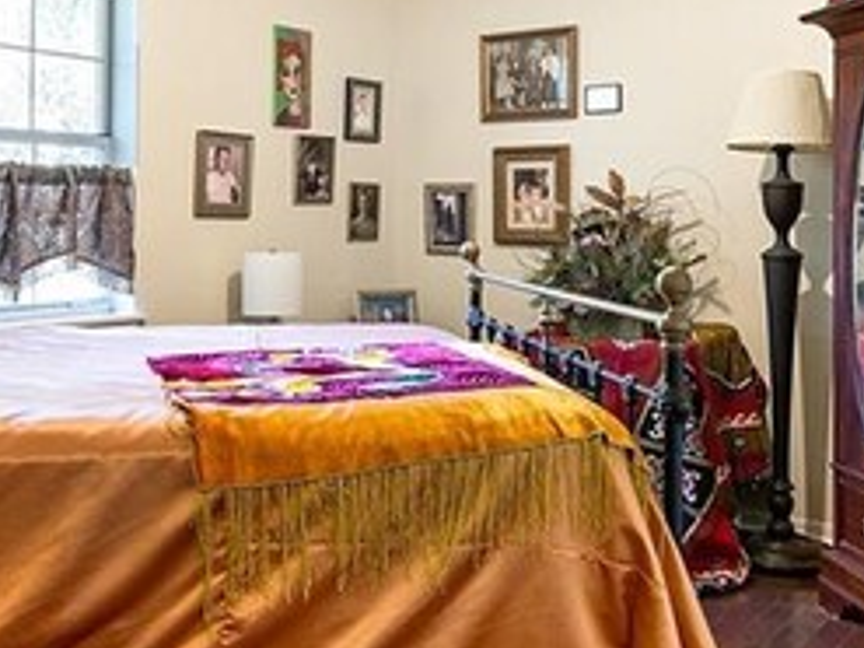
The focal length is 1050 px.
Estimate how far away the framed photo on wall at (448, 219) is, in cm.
477.0
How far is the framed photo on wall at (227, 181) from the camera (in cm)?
411.7
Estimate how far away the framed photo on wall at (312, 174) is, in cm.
449.2
